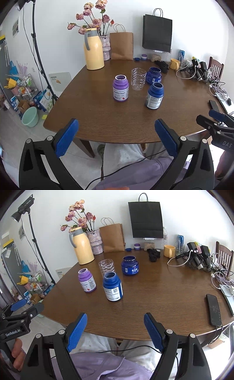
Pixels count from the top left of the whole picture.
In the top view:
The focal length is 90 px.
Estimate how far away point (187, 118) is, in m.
0.279
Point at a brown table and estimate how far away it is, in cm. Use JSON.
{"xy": [102, 117], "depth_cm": 32.1}
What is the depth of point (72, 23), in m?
0.524
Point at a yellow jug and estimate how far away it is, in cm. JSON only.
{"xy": [93, 49], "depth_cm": 55.2}
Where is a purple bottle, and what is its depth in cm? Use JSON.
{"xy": [120, 88], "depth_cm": 33.7}
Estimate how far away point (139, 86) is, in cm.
41.5
